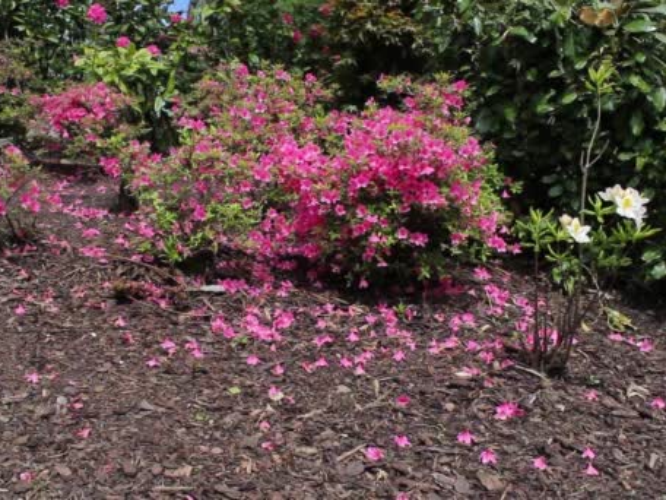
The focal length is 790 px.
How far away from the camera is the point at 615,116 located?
12.2 ft

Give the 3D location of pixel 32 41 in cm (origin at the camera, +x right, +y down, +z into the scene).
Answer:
(-227, -158, 598)

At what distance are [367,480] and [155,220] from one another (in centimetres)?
167

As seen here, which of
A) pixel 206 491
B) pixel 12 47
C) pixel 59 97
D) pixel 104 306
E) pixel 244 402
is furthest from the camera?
pixel 12 47

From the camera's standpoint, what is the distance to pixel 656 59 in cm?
356

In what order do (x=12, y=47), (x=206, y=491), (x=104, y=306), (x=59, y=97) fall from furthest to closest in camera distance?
1. (x=12, y=47)
2. (x=59, y=97)
3. (x=104, y=306)
4. (x=206, y=491)

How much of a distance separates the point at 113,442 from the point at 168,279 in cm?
110

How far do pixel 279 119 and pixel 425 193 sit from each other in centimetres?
150

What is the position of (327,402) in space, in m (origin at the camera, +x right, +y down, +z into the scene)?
(-0.02, 0.54, 2.78)

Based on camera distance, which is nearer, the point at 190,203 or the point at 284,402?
the point at 284,402

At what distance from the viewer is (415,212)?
3464 millimetres

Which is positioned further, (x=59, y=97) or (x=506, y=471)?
(x=59, y=97)

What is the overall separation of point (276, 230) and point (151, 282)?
63 centimetres

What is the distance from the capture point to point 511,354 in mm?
3142

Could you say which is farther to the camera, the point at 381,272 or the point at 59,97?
the point at 59,97

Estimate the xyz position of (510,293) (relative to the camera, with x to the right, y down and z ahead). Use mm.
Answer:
(849, 206, 3756)

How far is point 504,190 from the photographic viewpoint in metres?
4.06

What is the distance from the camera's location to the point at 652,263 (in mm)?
3693

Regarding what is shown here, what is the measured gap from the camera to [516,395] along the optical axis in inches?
113

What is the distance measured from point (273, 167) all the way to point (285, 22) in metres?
2.73

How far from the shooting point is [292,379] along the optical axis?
2914mm

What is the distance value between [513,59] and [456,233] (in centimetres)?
107

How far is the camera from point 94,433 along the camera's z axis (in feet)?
8.38
